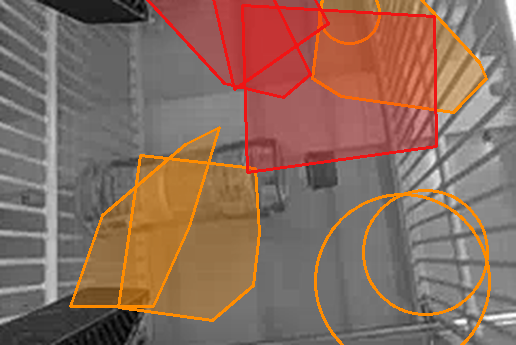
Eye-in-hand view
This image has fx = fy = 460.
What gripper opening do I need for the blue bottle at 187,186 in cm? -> 5.6 centimetres
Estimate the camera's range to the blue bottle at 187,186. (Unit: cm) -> 35.8 centimetres
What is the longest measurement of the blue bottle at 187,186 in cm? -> 16.0 centimetres
